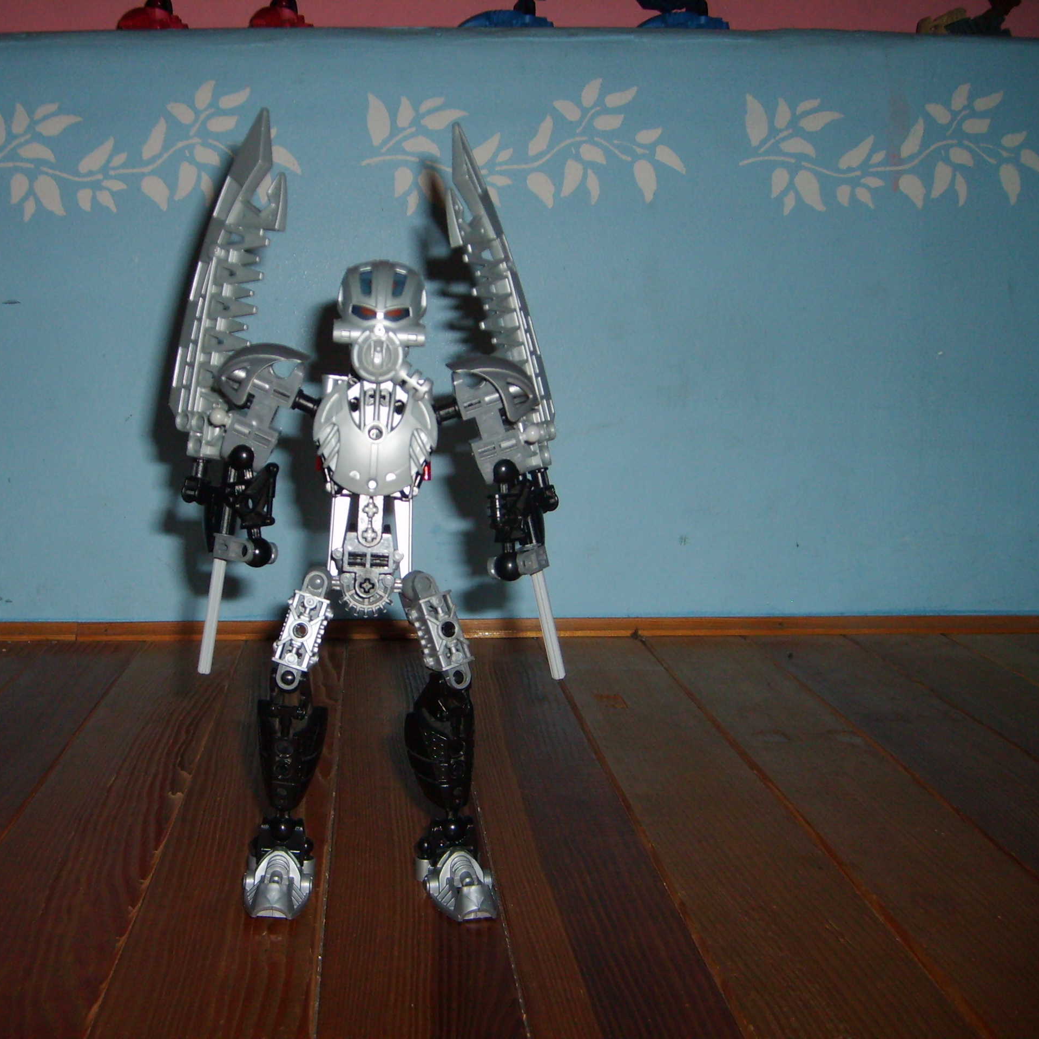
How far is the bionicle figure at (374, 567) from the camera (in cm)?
48.3
